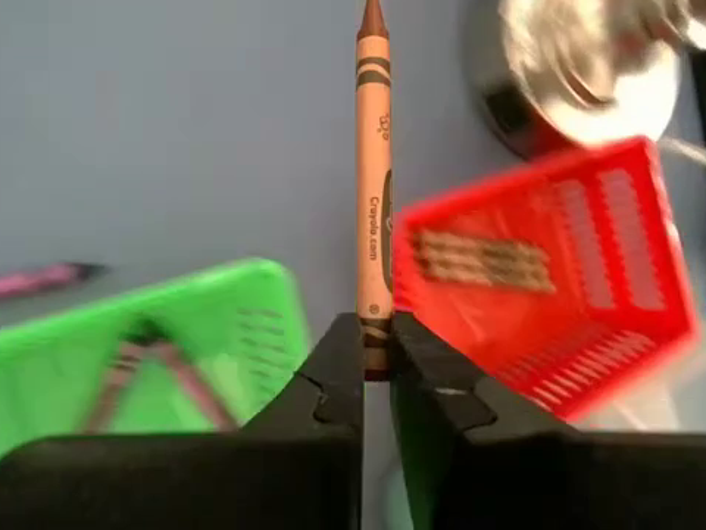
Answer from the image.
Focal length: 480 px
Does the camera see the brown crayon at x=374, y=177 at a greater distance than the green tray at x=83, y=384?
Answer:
no
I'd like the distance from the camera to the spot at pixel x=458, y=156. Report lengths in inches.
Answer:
10.4 inches
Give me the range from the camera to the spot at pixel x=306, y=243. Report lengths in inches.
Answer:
9.0 inches
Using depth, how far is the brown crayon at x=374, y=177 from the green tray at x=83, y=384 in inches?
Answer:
6.0 inches
